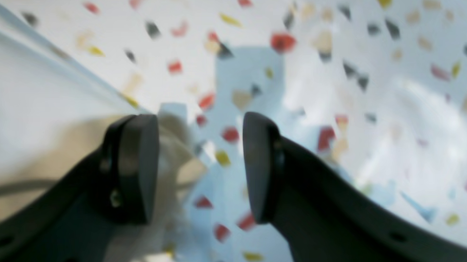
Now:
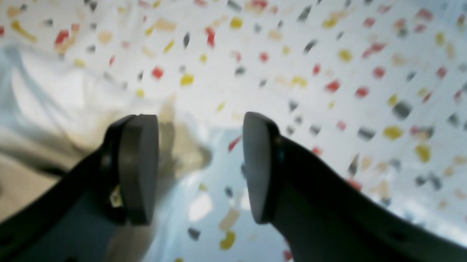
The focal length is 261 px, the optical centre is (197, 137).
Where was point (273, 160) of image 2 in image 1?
on the gripper
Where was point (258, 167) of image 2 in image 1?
on the gripper
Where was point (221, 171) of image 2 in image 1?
[116, 31]
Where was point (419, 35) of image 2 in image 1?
out of view
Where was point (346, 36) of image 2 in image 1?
out of view
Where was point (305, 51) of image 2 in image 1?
out of view
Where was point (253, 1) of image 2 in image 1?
out of view
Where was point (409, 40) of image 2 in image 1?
out of view
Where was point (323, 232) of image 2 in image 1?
on the gripper
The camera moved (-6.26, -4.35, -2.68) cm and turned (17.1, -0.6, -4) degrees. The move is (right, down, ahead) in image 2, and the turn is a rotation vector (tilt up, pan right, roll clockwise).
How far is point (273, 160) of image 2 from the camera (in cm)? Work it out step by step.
In image 1: it moves with the camera, so can't triangulate
Estimated depth ≈ 8.2 cm
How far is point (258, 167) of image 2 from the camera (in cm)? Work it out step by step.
In image 1: it moves with the camera, so can't triangulate
Estimated depth ≈ 9.4 cm
